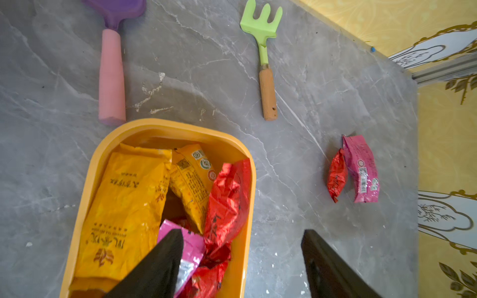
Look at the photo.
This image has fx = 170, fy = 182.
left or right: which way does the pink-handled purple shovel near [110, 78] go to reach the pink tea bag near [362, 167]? right
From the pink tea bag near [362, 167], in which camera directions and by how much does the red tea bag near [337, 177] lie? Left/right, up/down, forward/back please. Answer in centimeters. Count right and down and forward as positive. [-7, +1, -3]
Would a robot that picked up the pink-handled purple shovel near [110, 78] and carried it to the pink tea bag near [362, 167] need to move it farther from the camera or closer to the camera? farther
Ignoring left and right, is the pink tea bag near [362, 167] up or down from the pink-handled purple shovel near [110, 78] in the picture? down
